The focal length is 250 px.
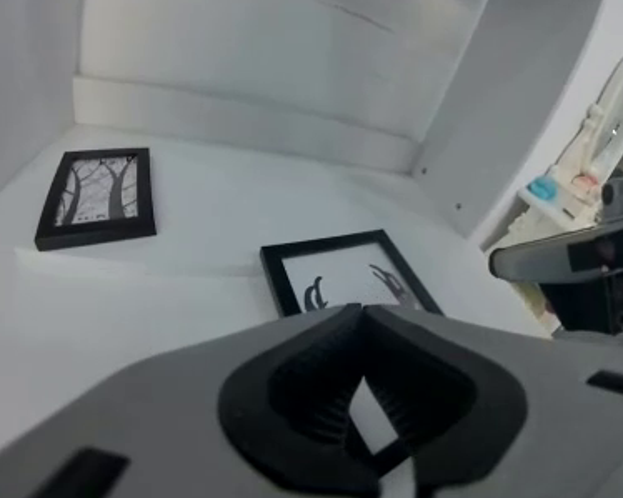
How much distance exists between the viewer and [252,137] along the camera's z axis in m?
0.42

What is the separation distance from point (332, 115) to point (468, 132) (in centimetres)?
26.2

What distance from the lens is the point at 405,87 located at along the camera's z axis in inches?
15.70

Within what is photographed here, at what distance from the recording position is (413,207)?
0.43 metres

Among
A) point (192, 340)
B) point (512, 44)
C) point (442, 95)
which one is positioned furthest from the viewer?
point (442, 95)

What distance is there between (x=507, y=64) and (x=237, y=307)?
1.677ft

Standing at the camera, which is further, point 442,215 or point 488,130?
point 442,215

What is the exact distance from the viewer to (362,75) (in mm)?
375

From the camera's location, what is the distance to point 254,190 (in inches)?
13.53

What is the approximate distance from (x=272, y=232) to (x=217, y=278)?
86 mm

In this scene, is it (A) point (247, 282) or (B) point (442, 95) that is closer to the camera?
(A) point (247, 282)

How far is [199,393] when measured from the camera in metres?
0.06

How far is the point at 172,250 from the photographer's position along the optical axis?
9.48 inches

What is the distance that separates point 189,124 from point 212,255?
10.77 inches

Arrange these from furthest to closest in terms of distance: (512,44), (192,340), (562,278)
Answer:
(512,44) > (192,340) > (562,278)

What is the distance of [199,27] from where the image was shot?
28.3cm

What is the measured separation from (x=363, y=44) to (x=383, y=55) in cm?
4.5

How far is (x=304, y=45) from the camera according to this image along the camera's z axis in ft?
1.07

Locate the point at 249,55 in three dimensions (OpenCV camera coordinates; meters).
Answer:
(-0.114, -0.297, 0.328)

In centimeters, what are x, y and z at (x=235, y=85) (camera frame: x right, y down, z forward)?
(-13.7, -26.0, 36.1)

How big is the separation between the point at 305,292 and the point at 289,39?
1.236 feet

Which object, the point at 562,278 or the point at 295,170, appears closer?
the point at 562,278

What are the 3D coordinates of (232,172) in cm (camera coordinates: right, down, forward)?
(-12.0, -10.8, 36.1)
